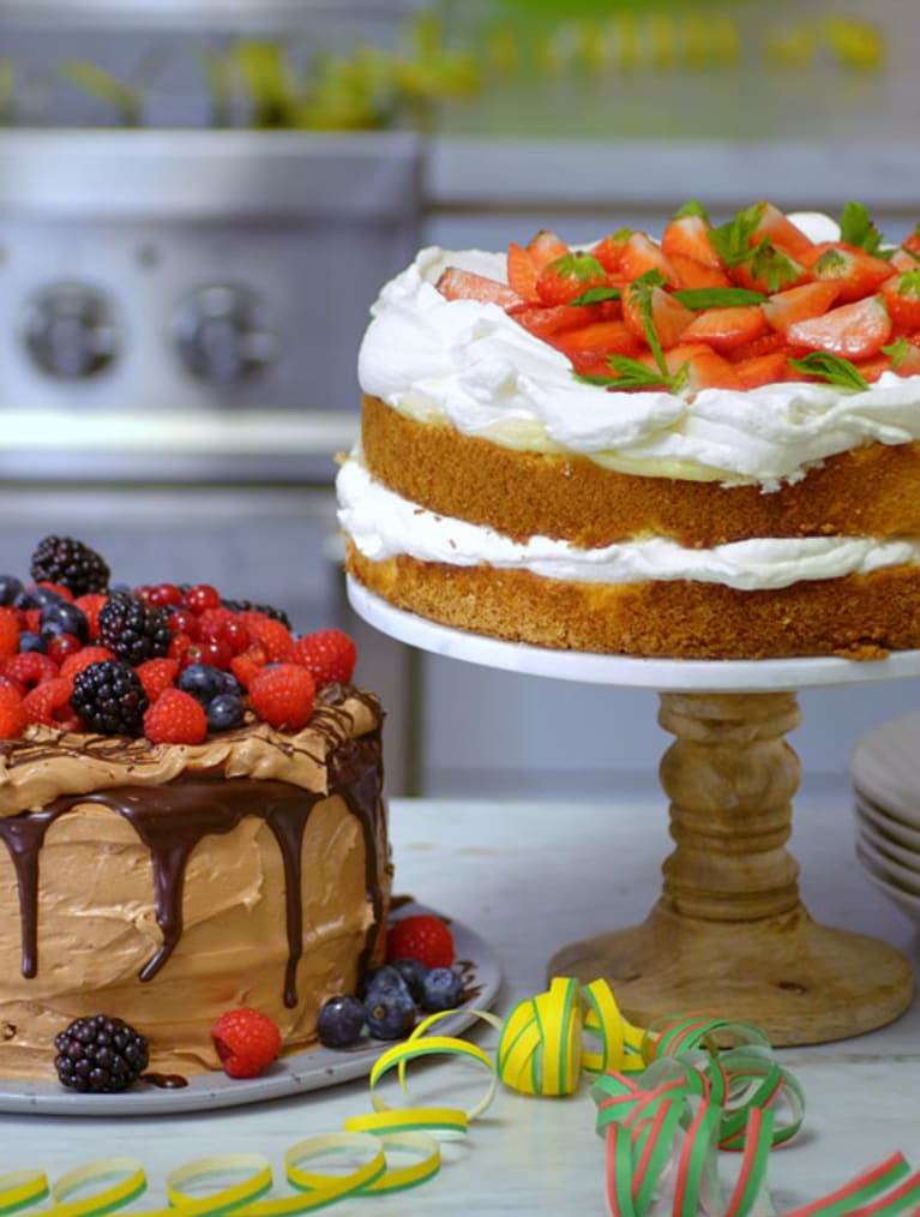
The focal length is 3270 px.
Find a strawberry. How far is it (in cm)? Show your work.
Position in the image: (563, 317)
Edges: (510, 317), (621, 312)
Size in pixels = √((621 − 510)² + (317 − 312)²) = 111 px
Physical size ≈ 3.6 cm
Depth = focal length × physical size / size in pixels = 3270 × 3.6 / 111 = 106.1 cm
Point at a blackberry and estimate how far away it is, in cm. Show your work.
Position in the image: (100, 1055)
Edges: (55, 1056), (149, 1054)
Size in pixels = √((149 − 55)² + (1056 − 1054)²) = 94 px
Physical size ≈ 2.8 cm
Depth = focal length × physical size / size in pixels = 3270 × 2.8 / 94 = 97.4 cm
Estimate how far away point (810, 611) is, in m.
0.993
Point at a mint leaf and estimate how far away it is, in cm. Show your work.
Position in the image: (717, 297)
Edges: (674, 297), (765, 297)
Size in pixels = 765 − 674 = 91 px
Physical size ≈ 2.9 cm
Depth = focal length × physical size / size in pixels = 3270 × 2.9 / 91 = 104.2 cm
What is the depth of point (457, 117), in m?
1.752
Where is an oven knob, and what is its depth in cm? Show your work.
Position in the image: (224, 335)
Edges: (179, 309), (270, 360)
Size in pixels = √((270 − 179)² + (360 − 309)²) = 104 px
Physical size ≈ 5.3 cm
Depth = focal length × physical size / size in pixels = 3270 × 5.3 / 104 = 166.6 cm
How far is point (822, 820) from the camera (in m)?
1.253
